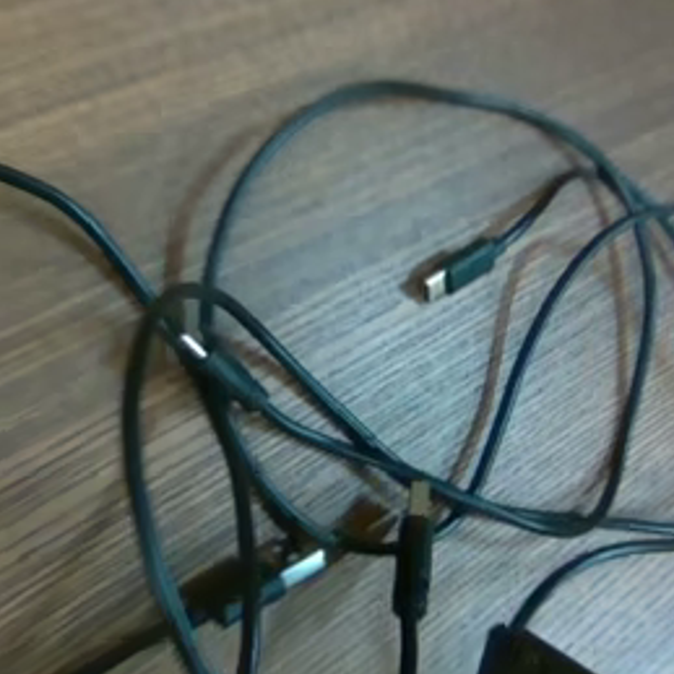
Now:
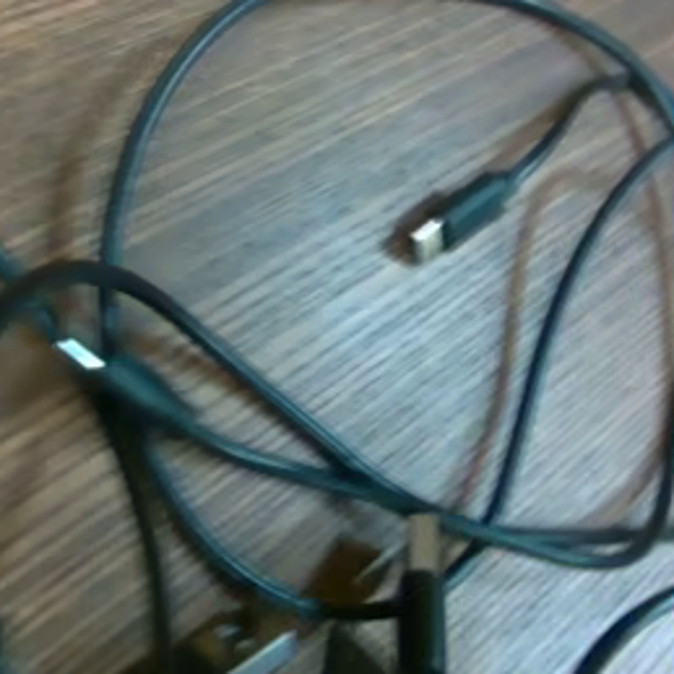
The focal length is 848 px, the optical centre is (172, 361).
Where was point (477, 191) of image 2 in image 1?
[474, 251]
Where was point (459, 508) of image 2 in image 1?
[449, 483]
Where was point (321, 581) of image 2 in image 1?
[345, 526]
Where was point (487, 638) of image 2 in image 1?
[465, 584]
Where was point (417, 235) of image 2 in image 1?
[428, 281]
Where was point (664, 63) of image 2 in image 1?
[628, 161]
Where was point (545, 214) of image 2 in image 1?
[526, 271]
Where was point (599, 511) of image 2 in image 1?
[557, 499]
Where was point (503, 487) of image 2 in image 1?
[482, 473]
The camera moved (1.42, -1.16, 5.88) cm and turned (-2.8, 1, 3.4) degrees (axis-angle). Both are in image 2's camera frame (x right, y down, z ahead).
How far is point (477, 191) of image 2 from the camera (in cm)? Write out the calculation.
Match in image 1: (474, 251)
Lens distortion: small
Corrected for the turn = (474, 251) rotated by (2.8, -1, -3.4) degrees = (452, 192)
Parallax in x = 452 - 477 = -25 px
Pixels from centre = 452 - 172 = 280 px
Depth = (focal length * move right - pixels from centre * move ahead) / parallax = (848 * 1.42 - 280 * 5.88) / (-25) = (1204.16 - 1646.4) / (-25) = -442.24 / (-25) = 17.7 cm
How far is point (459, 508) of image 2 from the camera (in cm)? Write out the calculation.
Match in image 1: (449, 483)
Lens distortion: small
Corrected for the turn = (449, 483) rotated by (2.8, -1, -3.4) degrees = (437, 424)
Parallax in y = 424 - 508 = -84 px
Pixels from centre = 424 - 361 = 63 px
Depth = (focal length * move down - pixels from centre * move ahead) / parallax = (848 * (-1.16) - 63 * 5.88) / (-84) = (-983.68 - 370.44) / (-84) = -1354.12 / (-84) = 16.1 cm
